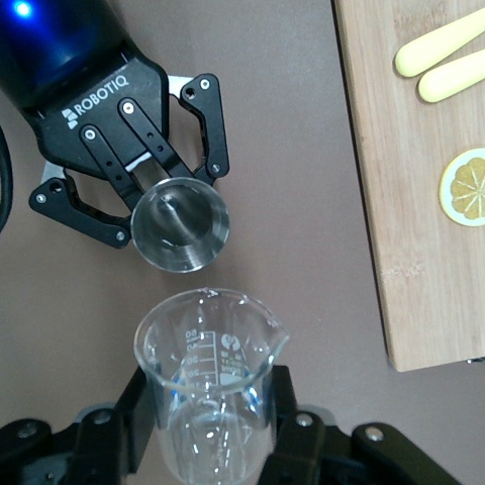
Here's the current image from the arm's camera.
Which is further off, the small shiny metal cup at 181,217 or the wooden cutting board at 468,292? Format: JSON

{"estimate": "wooden cutting board"}

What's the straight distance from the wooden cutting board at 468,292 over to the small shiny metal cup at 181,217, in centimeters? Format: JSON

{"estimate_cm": 26.4}

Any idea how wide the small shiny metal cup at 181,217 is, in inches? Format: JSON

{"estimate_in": 1.7}

